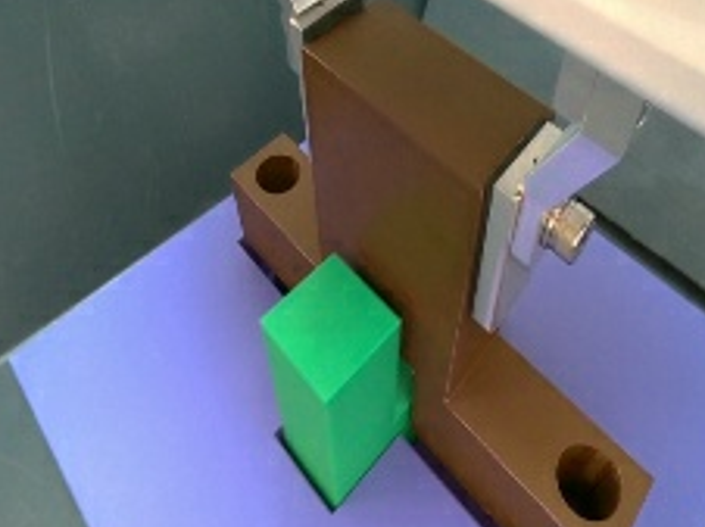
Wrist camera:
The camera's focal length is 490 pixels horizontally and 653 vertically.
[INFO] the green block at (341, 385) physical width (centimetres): 6.1
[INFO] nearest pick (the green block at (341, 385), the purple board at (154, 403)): green block
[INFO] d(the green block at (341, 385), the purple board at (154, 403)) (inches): 3.8
